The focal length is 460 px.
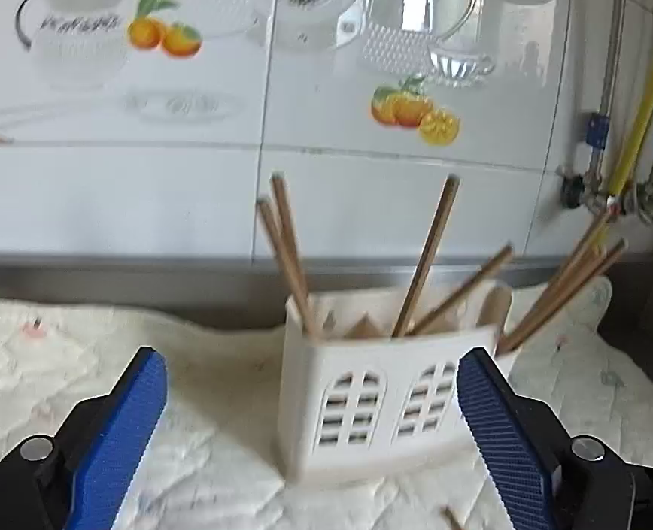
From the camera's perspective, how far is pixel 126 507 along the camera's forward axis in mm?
285

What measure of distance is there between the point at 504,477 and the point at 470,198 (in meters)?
0.439

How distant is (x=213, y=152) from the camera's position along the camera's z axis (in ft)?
1.304

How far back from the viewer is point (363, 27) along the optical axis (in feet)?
1.254

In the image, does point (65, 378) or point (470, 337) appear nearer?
point (470, 337)

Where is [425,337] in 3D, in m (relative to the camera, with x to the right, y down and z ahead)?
(0.065, 0.049, 0.300)

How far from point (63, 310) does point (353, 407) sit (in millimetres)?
276

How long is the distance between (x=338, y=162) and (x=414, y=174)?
8.2 centimetres

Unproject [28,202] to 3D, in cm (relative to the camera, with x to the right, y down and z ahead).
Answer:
(-27.9, -5.4, 36.7)

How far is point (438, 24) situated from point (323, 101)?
0.141 meters

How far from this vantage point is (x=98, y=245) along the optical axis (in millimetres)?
404

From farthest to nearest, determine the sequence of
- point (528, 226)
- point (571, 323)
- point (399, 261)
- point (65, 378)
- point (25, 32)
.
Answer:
point (571, 323), point (528, 226), point (399, 261), point (65, 378), point (25, 32)

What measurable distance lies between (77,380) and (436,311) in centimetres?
33.4

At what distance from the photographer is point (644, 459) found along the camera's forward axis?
0.363m

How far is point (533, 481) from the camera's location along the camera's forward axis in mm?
72

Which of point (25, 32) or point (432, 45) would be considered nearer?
point (25, 32)

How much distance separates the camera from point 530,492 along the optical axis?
72mm

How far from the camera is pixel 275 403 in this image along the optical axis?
421 mm

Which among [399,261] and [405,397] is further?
[399,261]

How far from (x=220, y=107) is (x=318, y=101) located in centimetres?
8.9

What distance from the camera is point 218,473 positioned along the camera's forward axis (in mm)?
335

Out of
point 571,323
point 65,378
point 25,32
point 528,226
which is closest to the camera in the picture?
point 25,32

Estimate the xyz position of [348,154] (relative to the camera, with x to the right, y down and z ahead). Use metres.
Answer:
(0.021, -0.105, 0.433)
